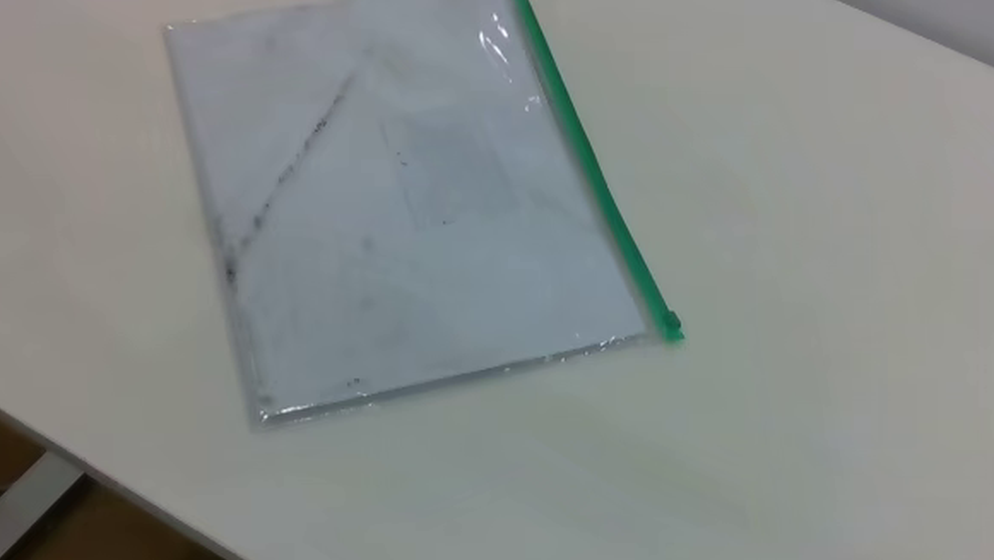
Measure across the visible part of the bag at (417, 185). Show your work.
Real size ≈ 23.6 cm
Endpoints: (209, 228), (592, 149)
Size in pixels = √((592 - 209)² + (228 - 149)²) = 391 px
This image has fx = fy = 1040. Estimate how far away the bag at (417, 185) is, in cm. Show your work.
Distance = focal length × real size / size in pixels = 1040 × 23.6 / 391 = 62.8 cm
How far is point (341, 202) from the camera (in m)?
0.62
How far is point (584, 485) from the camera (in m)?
0.53
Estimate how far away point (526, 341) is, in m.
0.57
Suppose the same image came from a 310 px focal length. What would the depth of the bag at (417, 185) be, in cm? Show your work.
Distance = focal length × real size / size in pixels = 310 × 23.6 / 391 = 18.7 cm
